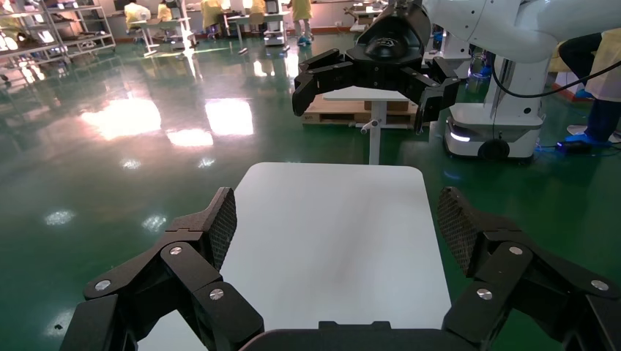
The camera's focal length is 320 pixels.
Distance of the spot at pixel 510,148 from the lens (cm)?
231.3 cm.
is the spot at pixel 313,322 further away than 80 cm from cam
No.
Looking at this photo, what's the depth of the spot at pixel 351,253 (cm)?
74.4 cm.
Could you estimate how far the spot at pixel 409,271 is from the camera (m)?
0.700 m.
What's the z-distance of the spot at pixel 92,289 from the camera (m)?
0.090 m.
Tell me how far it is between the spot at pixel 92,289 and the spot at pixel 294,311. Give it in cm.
57.0 cm.
